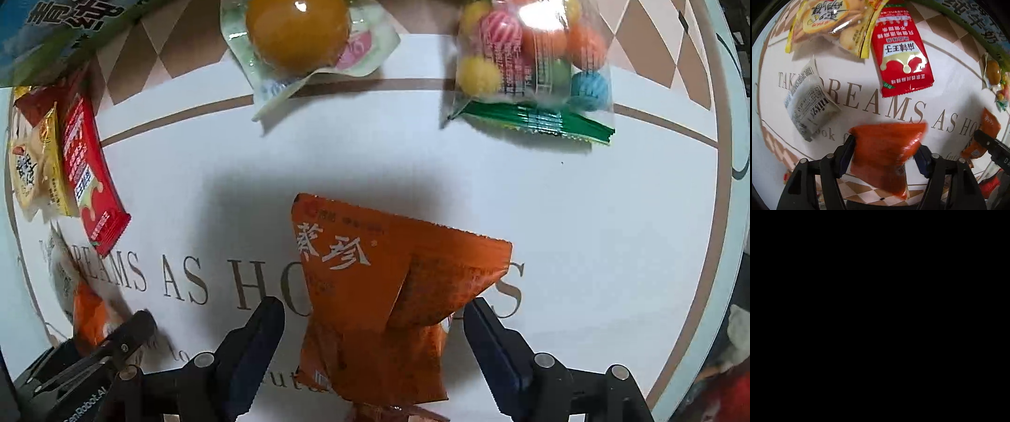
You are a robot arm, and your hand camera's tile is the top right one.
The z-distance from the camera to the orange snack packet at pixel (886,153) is 86mm.
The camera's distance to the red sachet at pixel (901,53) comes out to 84mm.
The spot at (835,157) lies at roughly 72mm from the camera.
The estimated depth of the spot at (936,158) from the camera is 67mm.
